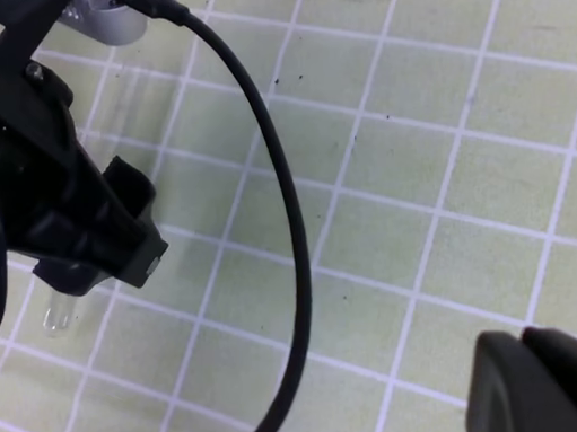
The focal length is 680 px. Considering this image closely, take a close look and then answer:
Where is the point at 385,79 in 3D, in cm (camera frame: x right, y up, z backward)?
(4.6, 6.5, -33.4)

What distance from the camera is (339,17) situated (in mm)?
347

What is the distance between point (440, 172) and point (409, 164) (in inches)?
0.58

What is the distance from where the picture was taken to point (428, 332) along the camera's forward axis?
30.2cm

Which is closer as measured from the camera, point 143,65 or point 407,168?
point 407,168

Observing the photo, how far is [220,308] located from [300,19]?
150 mm

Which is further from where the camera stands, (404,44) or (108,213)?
(404,44)

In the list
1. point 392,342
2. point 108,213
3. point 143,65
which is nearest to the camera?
point 108,213

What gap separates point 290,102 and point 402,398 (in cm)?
15.0

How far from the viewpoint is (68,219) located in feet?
0.81

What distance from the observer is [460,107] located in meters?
0.32

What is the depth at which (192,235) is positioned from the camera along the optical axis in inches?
13.26

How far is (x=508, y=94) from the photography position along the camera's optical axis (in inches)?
12.59

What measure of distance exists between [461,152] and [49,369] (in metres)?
0.22

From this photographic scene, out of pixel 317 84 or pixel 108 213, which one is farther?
pixel 317 84

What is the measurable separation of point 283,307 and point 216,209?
0.06m

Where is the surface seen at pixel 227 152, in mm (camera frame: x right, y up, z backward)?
(-30, 32, -343)

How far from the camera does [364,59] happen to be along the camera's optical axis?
33.9cm

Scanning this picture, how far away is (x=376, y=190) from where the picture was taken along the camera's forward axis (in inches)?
12.69

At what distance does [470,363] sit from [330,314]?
6.3cm

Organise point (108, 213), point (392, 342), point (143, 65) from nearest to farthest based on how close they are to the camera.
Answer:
point (108, 213) → point (392, 342) → point (143, 65)

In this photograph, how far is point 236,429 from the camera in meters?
0.31

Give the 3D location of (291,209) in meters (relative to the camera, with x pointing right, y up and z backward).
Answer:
(0.002, 0.003, -0.329)
